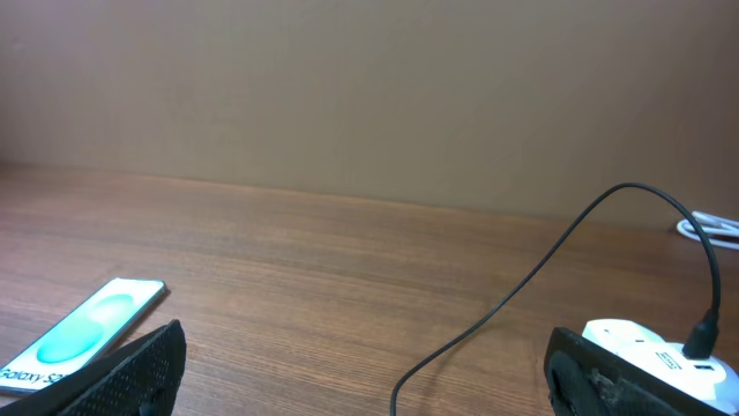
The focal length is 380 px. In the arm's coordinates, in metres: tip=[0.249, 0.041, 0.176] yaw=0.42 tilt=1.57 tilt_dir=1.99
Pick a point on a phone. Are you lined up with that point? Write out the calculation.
Phone: pixel (90, 328)
Going straight down, the gripper lands: below the picture
Gap right in the picture: about -0.257 m
Gap up in the picture: about 0.196 m
Picture right, in the arm's axes = (cos(yaw), sin(yaw)) = (cos(0.42), sin(0.42)) = (0.913, 0.408)
Picture up, in the arm's axes = (-sin(yaw), cos(yaw)) = (-0.408, 0.913)
Move = gap right * picture right + gap up * picture up = -0.257 * (0.913, 0.408) + 0.196 * (-0.408, 0.913) = (-0.315, 0.074) m
New position = tip + move = (0.249, 0.041) + (-0.315, 0.074) = (-0.066, 0.115) m
Distance to move = sqrt((-0.315)^2 + 0.074^2) = 0.324 m
Lined up (within 0.02 m)? 0.324 >= 0.02, so no
